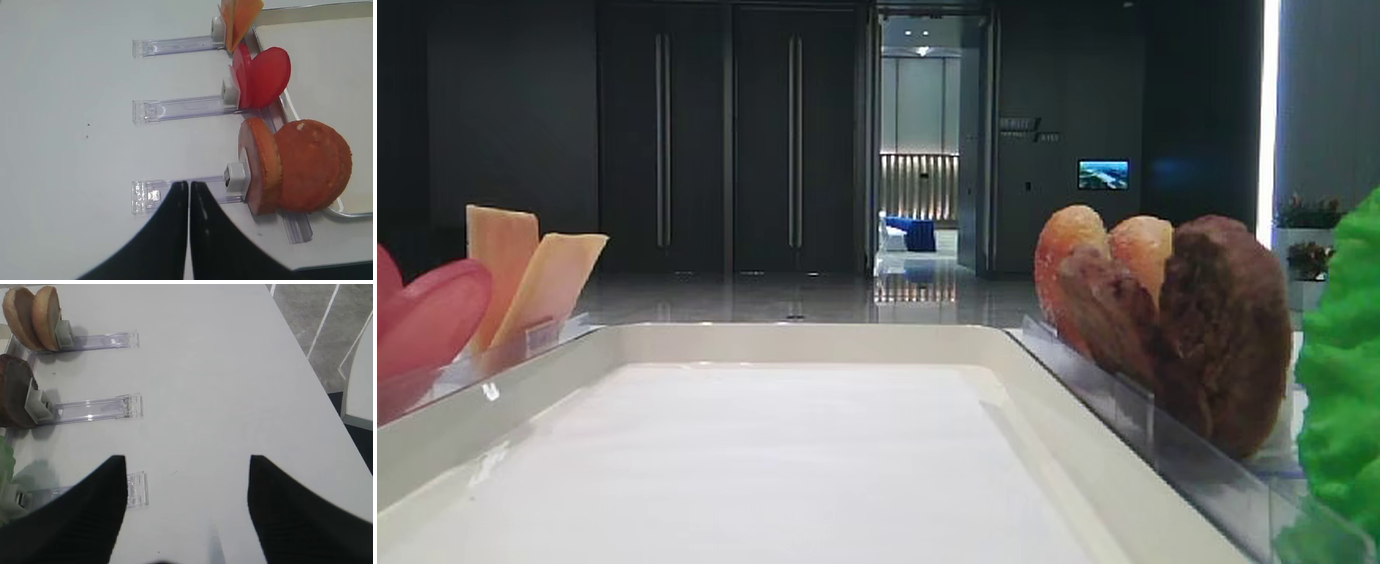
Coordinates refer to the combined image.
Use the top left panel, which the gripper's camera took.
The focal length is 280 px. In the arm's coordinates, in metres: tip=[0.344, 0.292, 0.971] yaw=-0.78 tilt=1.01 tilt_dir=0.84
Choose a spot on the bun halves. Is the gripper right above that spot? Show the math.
Bun halves: at (294, 166)
Where the gripper would land: (202, 276)
Offset right in the picture ~ 0.099 m
Offset up in the picture ~ 0.089 m
Picture right, in the arm's axes = (cos(yaw), sin(yaw)) = (cos(-0.78), sin(-0.78)) = (0.711, -0.703)
Picture up, in the arm's axes = (-sin(yaw), cos(yaw)) = (0.703, 0.711)
Move = offset right * picture right + offset up * picture up = 0.099 * (0.711, -0.703) + 0.089 * (0.703, 0.711) = (0.133, -0.006) m
Target = tip + move = (0.344, 0.292) + (0.133, -0.006) = (0.477, 0.286) m
Distance to move = sqrt(0.133**2 + (-0.006)**2) = 0.133 m
Lined up (within 0.02 m)? 0.133 >= 0.02, so no
